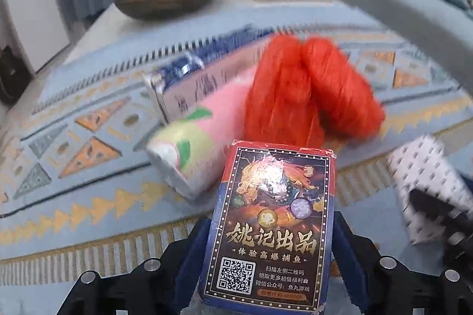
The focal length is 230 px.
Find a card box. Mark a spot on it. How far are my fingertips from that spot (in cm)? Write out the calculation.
Where the fingertips would meet: at (271, 221), depth: about 13.1 cm
Card box: at (271, 228), depth: about 10.3 cm
Forward = object depth - fingertip depth = 10.3 - 13.1 = -2.8 cm
Right of the fingertips: about 0.0 cm
Down from the fingertips: about -0.4 cm
Straight-line distance = sqrt(forward^2 + right^2 + down^2) = sqrt((-2.8)^2 + 0.0^2 + (-0.4)^2) = 2.8 cm
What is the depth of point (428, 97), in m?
0.254
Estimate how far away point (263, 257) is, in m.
0.095
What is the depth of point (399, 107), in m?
0.236
